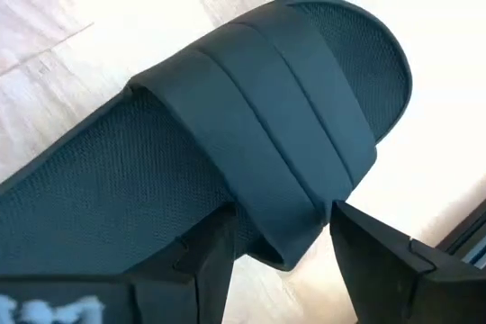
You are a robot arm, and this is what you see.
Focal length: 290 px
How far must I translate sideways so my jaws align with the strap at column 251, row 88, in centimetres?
1.1 cm left
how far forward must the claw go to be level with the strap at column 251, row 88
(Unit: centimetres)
0.9 cm
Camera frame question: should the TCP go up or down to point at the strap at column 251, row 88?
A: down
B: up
B
